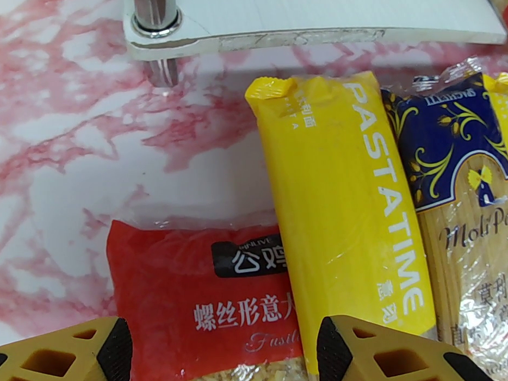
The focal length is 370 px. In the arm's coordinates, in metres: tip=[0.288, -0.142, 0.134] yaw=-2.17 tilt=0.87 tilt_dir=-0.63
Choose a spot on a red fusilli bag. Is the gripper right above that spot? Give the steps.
Red fusilli bag: at (200, 308)
Going straight down, the gripper lands at: (198, 313)
Offset right in the image ~ 0.002 m
Offset up in the image ~ 0.003 m
Image right, in the arm's axes = (cos(yaw), sin(yaw)) = (cos(-2.17), sin(-2.17)) = (-0.564, -0.826)
Image up, in the arm's axes = (-sin(yaw), cos(yaw)) = (0.826, -0.564)
Move = offset right * image right + offset up * image up = 0.002 * (-0.564, -0.826) + 0.003 * (0.826, -0.564) = (0.001, -0.003) m
Target = tip + move = (0.288, -0.142) + (0.001, -0.003) = (0.289, -0.145) m
Length of the move = sqrt(0.001**2 + (-0.003)**2) = 0.003 m
Lined up (within 0.02 m)? 0.003 < 0.02, so yes
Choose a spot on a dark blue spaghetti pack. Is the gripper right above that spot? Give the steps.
Dark blue spaghetti pack: at (461, 200)
Going straight down, the gripper lands at: (198, 313)
Offset right in the image ~ 0.138 m
Offset up in the image ~ 0.045 m
Image right, in the arm's axes = (cos(yaw), sin(yaw)) = (cos(-2.17), sin(-2.17)) = (-0.564, -0.826)
Image up, in the arm's axes = (-sin(yaw), cos(yaw)) = (0.826, -0.564)
Move = offset right * image right + offset up * image up = 0.138 * (-0.564, -0.826) + 0.045 * (0.826, -0.564) = (-0.041, -0.139) m
Target = tip + move = (0.288, -0.142) + (-0.041, -0.139) = (0.247, -0.281) m
Length of the move = sqrt((-0.041)**2 + (-0.139)**2) = 0.145 m
Lined up (within 0.02 m)? 0.145 >= 0.02, so no
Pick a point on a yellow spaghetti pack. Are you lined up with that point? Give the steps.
Yellow spaghetti pack: at (347, 200)
Going straight down, the gripper lands at: (198, 313)
Offset right in the image ~ 0.071 m
Offset up in the image ~ 0.051 m
Image right, in the arm's axes = (cos(yaw), sin(yaw)) = (cos(-2.17), sin(-2.17)) = (-0.564, -0.826)
Image up, in the arm's axes = (-sin(yaw), cos(yaw)) = (0.826, -0.564)
Move = offset right * image right + offset up * image up = 0.071 * (-0.564, -0.826) + 0.051 * (0.826, -0.564) = (0.002, -0.087) m
Target = tip + move = (0.288, -0.142) + (0.002, -0.087) = (0.290, -0.229) m
Length of the move = sqrt(0.002**2 + (-0.087)**2) = 0.087 m
Lined up (within 0.02 m)? 0.087 >= 0.02, so no
